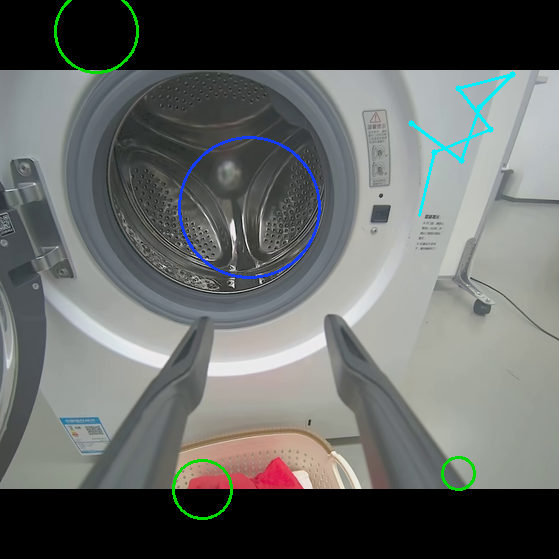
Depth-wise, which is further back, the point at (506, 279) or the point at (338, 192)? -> The point at (506, 279).
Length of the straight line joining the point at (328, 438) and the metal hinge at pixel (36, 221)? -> 61.5 centimeters.
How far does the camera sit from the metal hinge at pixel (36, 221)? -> 30.4 centimeters.
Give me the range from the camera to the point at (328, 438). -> 58.1 centimeters.
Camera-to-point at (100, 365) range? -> 38.0 centimeters.
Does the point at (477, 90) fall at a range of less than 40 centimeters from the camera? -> Yes.
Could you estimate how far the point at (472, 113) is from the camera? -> 28.5 centimeters.
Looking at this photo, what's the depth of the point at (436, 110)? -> 27.8 centimeters.
